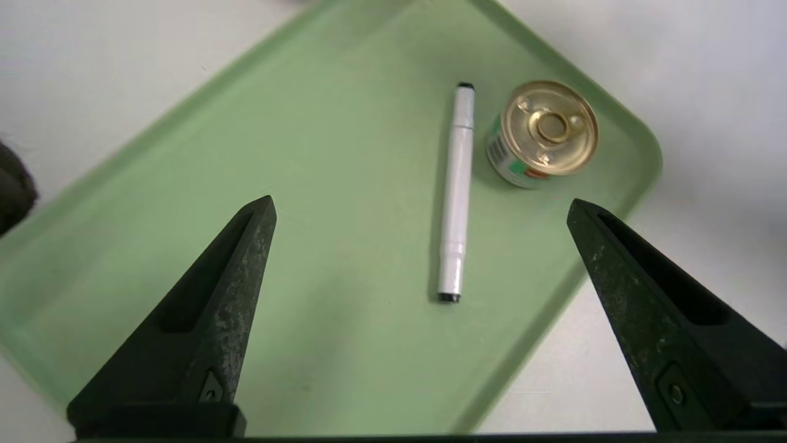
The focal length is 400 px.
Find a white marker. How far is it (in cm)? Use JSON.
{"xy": [455, 190], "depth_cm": 25.6}
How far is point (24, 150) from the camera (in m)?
0.249
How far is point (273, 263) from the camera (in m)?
0.245
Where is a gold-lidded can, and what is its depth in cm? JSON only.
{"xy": [544, 132], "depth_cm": 25.2}
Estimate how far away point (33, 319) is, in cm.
22.2
